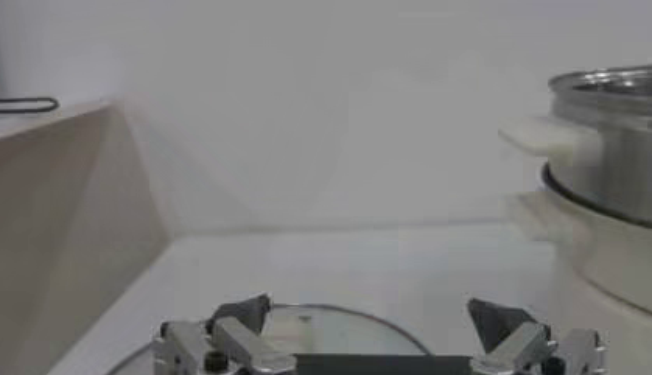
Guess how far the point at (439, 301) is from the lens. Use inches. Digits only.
20.5
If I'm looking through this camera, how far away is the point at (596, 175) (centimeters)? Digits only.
31.9
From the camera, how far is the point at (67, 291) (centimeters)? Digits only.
68.8
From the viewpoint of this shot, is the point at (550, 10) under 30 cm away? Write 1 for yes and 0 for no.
0
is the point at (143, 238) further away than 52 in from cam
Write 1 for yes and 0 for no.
0
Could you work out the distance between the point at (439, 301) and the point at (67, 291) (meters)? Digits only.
0.486
